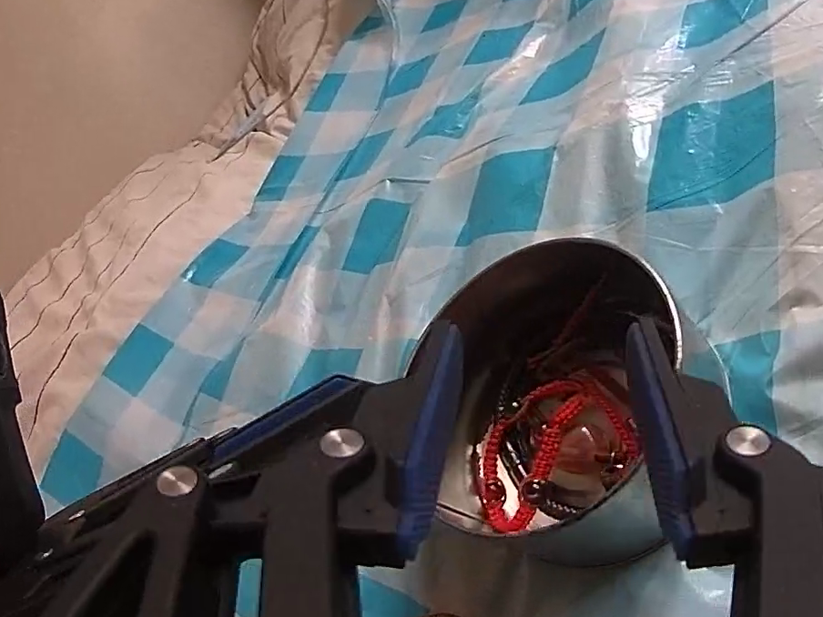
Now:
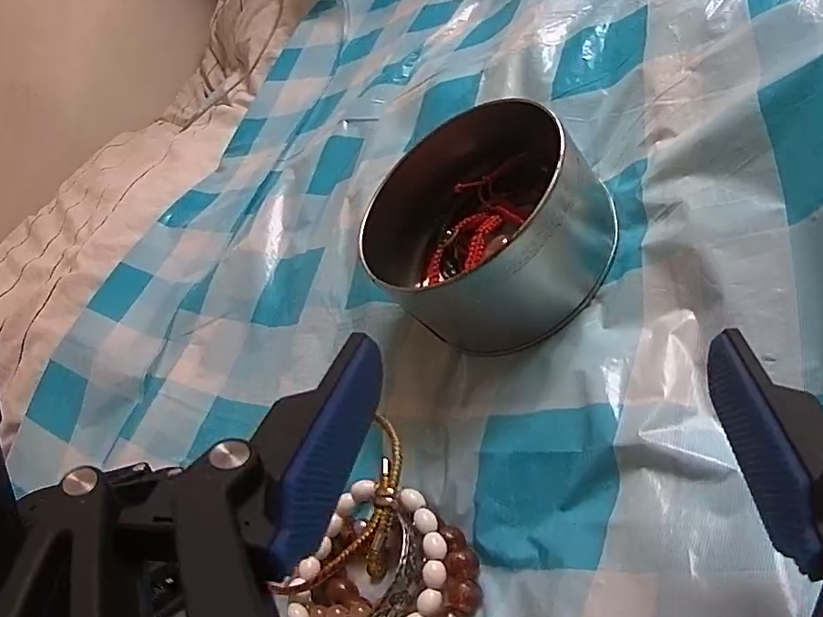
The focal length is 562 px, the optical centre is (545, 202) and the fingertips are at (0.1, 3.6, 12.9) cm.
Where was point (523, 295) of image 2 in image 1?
[611, 518]
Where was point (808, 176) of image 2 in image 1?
out of view
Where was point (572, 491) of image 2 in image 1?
out of view
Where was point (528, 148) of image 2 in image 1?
[614, 291]
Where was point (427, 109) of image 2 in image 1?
[485, 190]
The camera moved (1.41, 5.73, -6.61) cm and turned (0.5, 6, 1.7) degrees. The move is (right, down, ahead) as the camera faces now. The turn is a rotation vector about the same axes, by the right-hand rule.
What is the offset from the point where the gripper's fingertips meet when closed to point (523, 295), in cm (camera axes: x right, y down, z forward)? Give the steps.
Match in image 1: (611, 518)
Lens distortion: too large to triangulate
Estimated depth ≈ 19.6 cm
Right of the camera = (x − centre x) × depth ÷ focal length = (523 − 545) × 19.6 ÷ 562 = -0.8 cm
Down from the camera = (y − centre y) × depth ÷ focal length = (295 − 202) × 19.6 ÷ 562 = 3.2 cm
Offset = (right, down, depth) − fingertips = (-0.8, 3.2, 19.6) − (0.1, 3.6, 12.9) = (-0.9, -0.4, 6.7) cm
Between the fingers? no
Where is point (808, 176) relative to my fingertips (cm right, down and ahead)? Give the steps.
Match in image 1: out of view, so can't triangulate
Estimated depth ≈ 16.4 cm
Right of the camera ≈ 8.4 cm
Down from the camera ≈ -0.8 cm
Offset = (right, down, depth) − fingertips = (8.4, -0.8, 16.4) − (0.1, 3.6, 12.9) = (8.3, -4.4, 3.5) cm
Between the fingers? no
